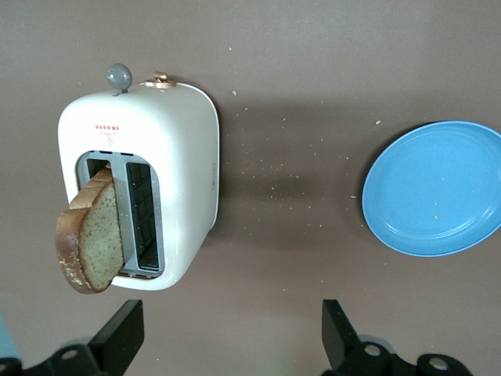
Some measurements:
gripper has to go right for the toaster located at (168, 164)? No.
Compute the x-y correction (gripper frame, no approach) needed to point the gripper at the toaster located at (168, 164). 70 mm left, 76 mm up.
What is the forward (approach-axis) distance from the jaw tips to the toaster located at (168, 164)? 132 mm.
